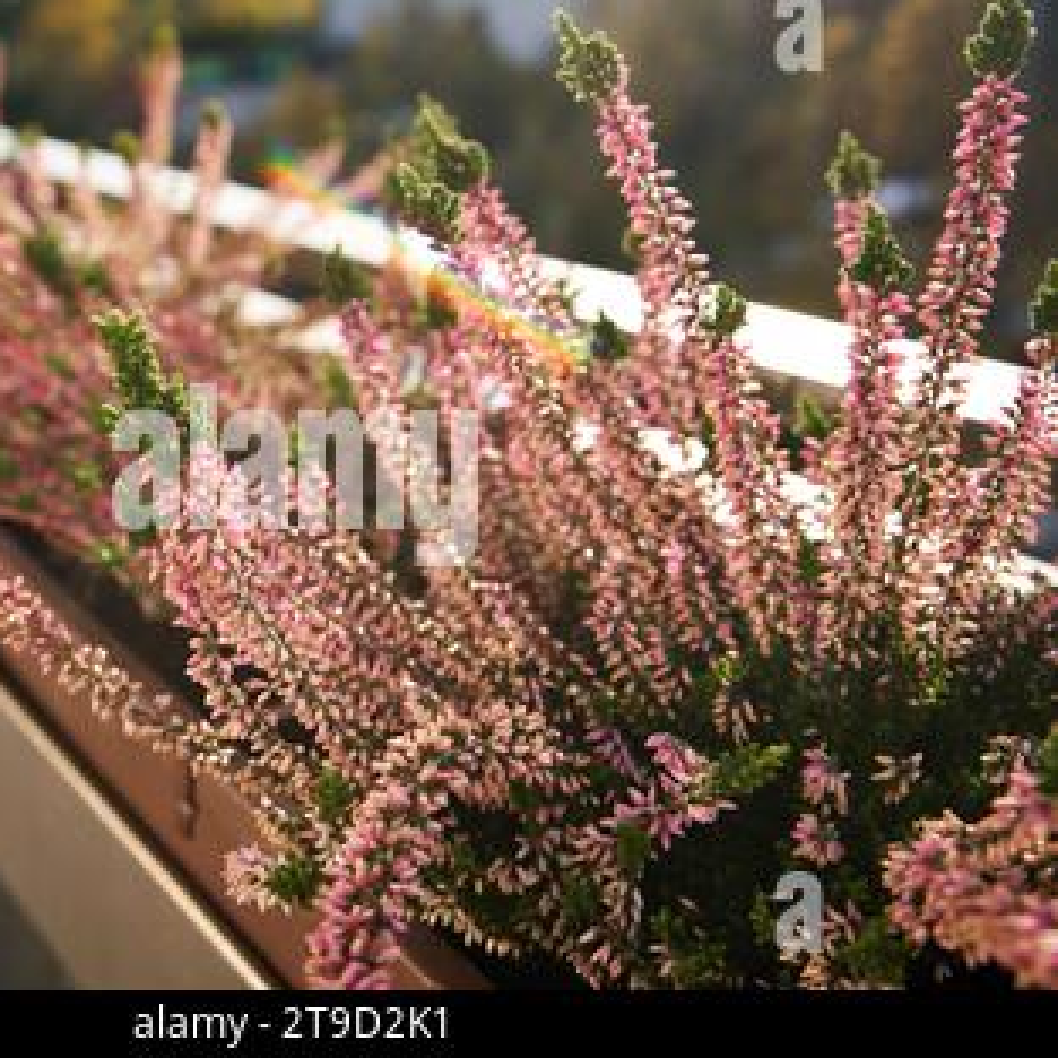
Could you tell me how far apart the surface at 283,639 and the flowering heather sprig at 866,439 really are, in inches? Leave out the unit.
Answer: 7.3
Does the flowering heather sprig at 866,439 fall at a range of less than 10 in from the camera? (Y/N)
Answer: N.
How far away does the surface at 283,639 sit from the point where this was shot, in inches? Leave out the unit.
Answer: 27.4
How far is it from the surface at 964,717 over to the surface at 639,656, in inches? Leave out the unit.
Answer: 4.2
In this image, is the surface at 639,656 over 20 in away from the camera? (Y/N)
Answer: Y.
